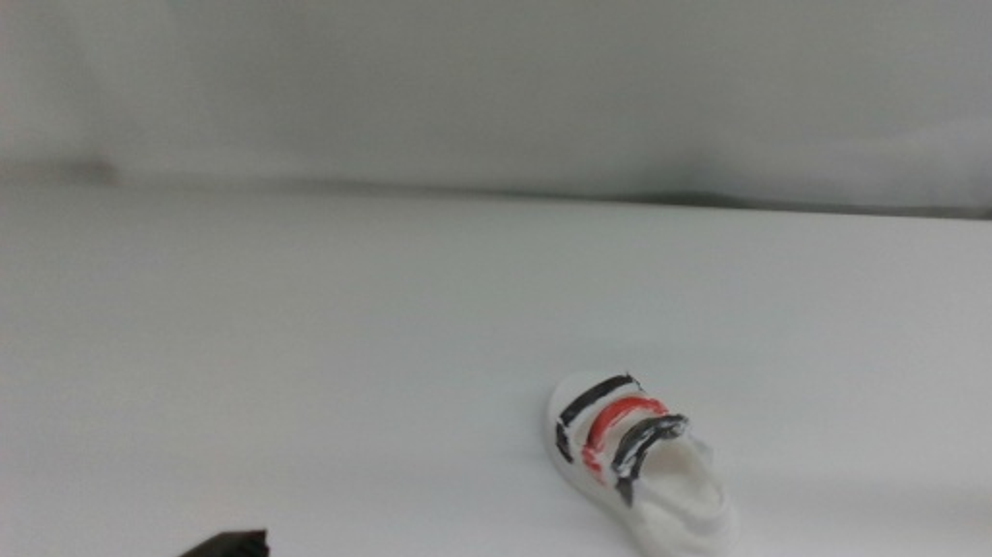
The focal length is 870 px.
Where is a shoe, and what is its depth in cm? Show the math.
Position in the image: (627, 453)
Opposite edges: (613, 513), (691, 435)
Span in pixels = sqrt((691 - 613)**2 + (513 - 435)**2) = 110 px
Real span ~ 5.4 cm
Depth = focal length * real span / span in pixels = 870 * 5.4 / 110 = 42.7 cm
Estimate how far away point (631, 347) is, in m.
0.487
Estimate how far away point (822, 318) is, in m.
0.497
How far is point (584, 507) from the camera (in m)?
0.433
